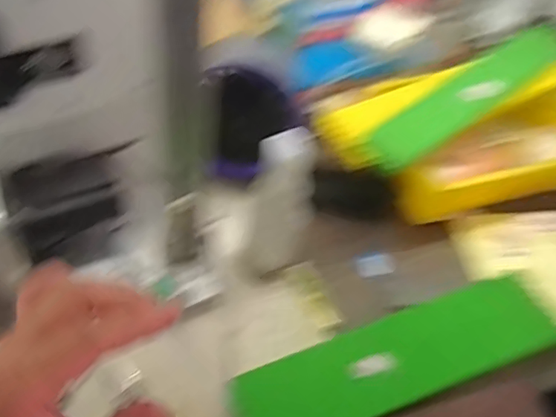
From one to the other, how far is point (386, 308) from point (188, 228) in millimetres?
238

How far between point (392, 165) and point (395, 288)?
139mm

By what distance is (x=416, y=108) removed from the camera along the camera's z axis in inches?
26.36

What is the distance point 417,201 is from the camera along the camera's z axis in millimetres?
669

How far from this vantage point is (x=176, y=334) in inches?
21.84

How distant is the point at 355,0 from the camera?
87.2 cm

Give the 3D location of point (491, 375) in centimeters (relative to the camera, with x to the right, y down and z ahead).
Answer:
(20.1, 16.3, 58.7)

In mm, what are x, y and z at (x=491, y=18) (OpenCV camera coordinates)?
(325, -298, 938)

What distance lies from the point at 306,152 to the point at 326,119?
193 millimetres

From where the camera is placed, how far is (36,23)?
0.389 meters

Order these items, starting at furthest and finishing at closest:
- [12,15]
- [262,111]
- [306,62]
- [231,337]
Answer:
[306,62]
[262,111]
[231,337]
[12,15]

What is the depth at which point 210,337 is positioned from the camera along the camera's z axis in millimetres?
566

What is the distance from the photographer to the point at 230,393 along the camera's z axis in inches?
20.96

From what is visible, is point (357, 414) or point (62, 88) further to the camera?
point (357, 414)

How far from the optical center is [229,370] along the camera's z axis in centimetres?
55.8

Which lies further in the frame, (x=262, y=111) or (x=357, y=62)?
(x=357, y=62)

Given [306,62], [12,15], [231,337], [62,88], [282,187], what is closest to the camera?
[12,15]

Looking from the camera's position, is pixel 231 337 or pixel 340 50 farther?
pixel 340 50

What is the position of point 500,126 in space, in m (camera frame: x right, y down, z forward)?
(0.264, -0.101, 0.736)

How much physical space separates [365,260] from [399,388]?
0.497 feet

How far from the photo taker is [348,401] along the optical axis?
0.540 metres

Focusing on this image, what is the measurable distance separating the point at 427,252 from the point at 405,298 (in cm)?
7.2

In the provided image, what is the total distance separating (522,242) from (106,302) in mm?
565
